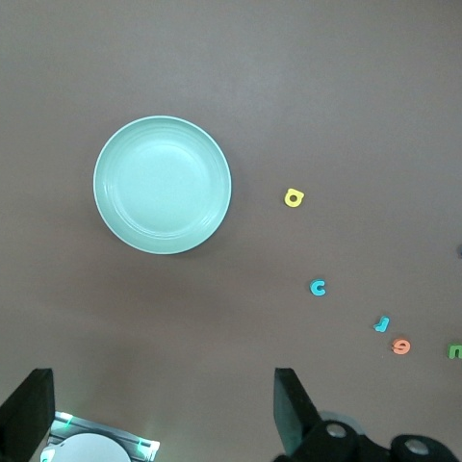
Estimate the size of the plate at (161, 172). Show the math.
Actual span ≈ 19.7 cm
Opposite edges: (162, 115), (162, 253)
Span in the image = 253 − 115 = 138 px
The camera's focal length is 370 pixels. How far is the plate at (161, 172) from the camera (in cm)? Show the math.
Depth = focal length × actual span / span in the image = 370 × 19.7 / 138 = 52.8 cm
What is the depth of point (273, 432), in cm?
65.0
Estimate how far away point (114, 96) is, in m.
0.528
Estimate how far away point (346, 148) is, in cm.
53.2
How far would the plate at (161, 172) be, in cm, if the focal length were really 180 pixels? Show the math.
Depth = focal length × actual span / span in the image = 180 × 19.7 / 138 = 25.7 cm
